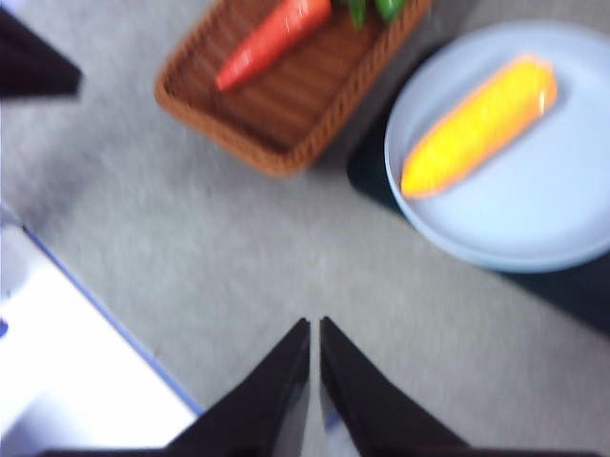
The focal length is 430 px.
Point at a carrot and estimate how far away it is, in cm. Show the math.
Pixel: (295, 18)
Opposite edges: (259, 26), (281, 53)
Span in the image = √((281 − 259)² + (53 − 26)²) = 35 px
Real span ≈ 3.3 cm
Distance from the camera = focal length × real span / span in the image = 430 × 3.3 / 35 = 40.5 cm
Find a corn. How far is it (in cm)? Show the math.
Pixel: (490, 118)
Opposite edges: (457, 106), (495, 152)
Span in the image = √((495 − 457)² + (152 − 106)²) = 60 px
Real span ≈ 4.5 cm
Distance from the camera = focal length × real span / span in the image = 430 × 4.5 / 60 = 32.2 cm
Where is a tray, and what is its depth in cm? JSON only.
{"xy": [278, 121], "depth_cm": 42.6}
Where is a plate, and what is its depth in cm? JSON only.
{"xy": [530, 213], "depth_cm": 32.8}
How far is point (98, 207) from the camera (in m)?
0.47
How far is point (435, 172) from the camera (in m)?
0.33
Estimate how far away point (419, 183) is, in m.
0.34
